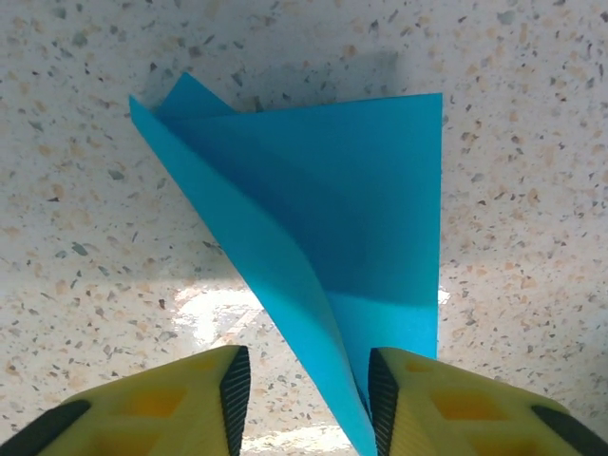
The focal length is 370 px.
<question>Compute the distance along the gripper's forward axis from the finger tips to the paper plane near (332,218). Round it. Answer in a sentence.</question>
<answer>In the pointing direction, the distance still to close between the jaws and the paper plane near (332,218) is 3 cm.</answer>
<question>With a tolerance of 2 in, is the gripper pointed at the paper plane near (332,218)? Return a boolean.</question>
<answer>True</answer>
